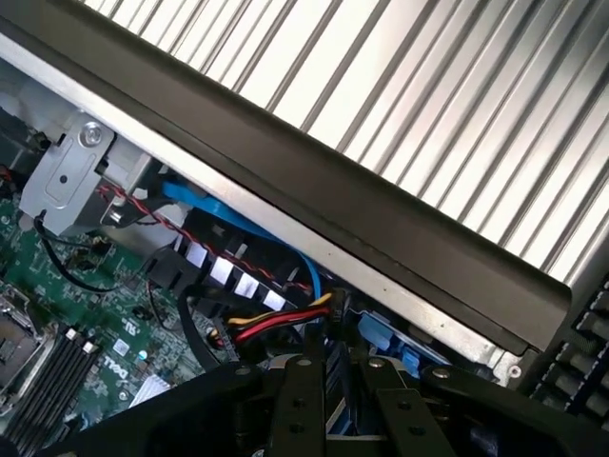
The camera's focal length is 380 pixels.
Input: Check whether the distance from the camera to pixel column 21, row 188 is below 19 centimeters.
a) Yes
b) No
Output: b
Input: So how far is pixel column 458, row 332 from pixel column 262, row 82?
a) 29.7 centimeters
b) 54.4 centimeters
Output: a
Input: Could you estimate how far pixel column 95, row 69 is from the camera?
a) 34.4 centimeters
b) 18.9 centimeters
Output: b
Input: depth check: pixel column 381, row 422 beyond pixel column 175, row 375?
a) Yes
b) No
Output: b
